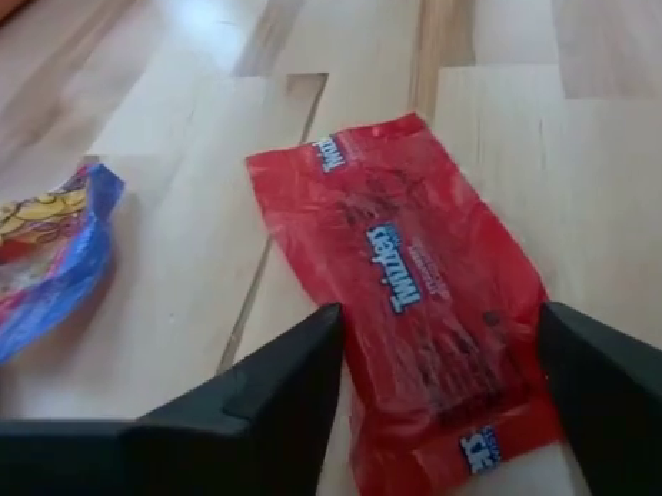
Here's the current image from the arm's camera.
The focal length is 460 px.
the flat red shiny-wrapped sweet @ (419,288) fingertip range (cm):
1.5
